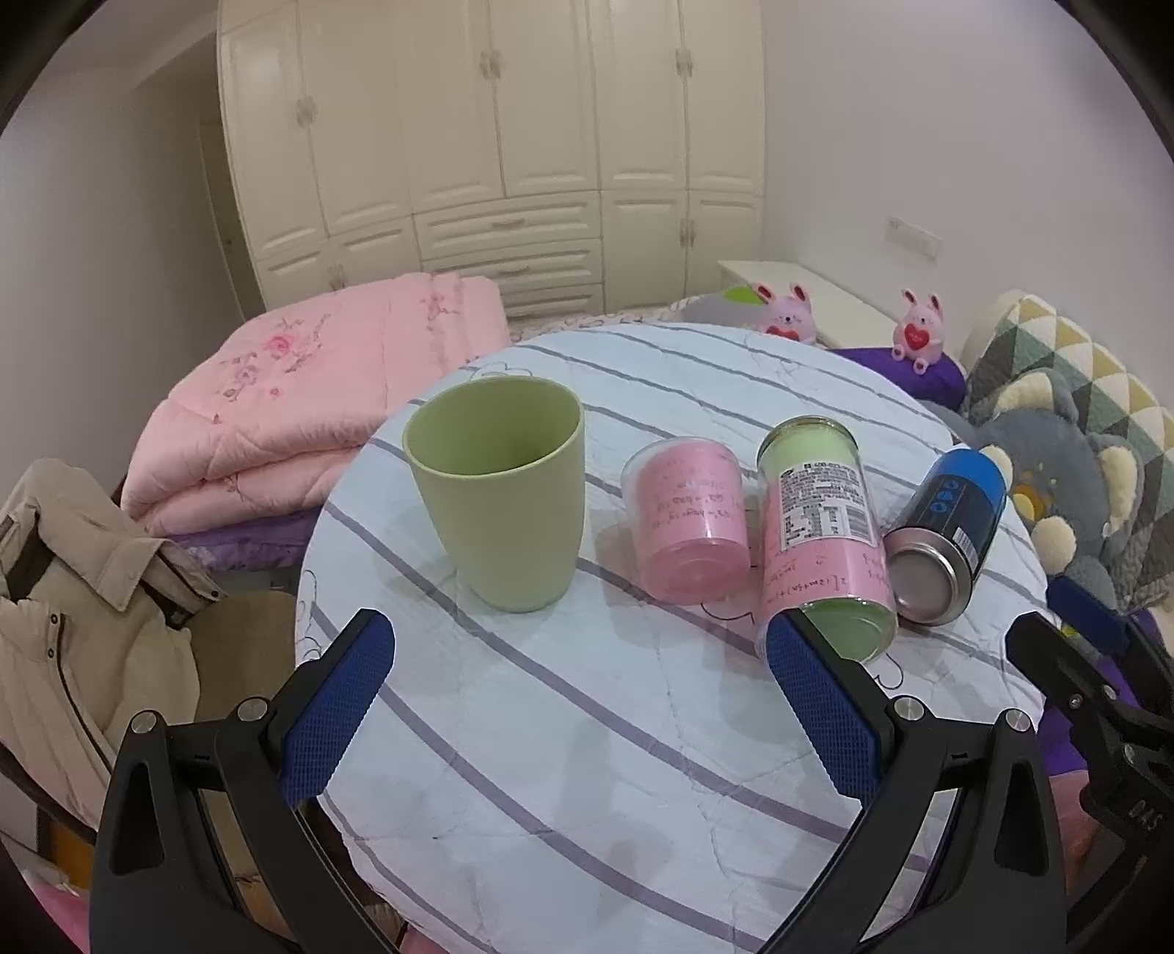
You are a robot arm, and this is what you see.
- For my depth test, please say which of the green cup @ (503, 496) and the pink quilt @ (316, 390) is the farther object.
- the pink quilt
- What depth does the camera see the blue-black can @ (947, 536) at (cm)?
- approximately 16.7cm
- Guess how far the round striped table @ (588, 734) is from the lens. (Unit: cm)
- approximately 17.7cm
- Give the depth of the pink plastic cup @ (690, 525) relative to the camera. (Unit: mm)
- approximately 202mm
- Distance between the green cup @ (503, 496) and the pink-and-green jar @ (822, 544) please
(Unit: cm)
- approximately 13.4cm
